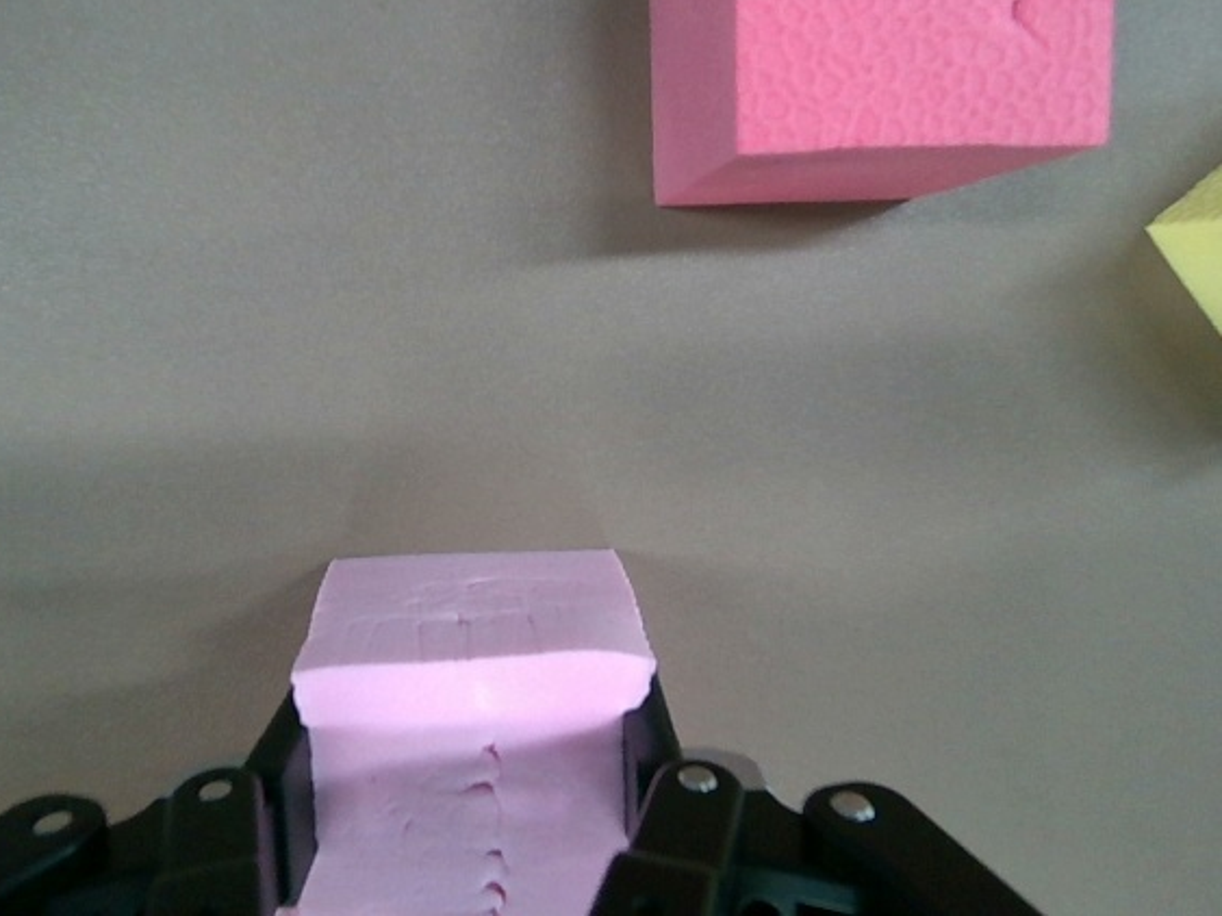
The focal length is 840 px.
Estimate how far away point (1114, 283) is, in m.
0.193
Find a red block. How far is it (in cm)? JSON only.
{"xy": [875, 37], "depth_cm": 12.5}
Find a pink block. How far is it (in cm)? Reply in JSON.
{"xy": [472, 710], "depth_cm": 13.5}
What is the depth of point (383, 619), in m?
0.150
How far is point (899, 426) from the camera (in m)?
0.194
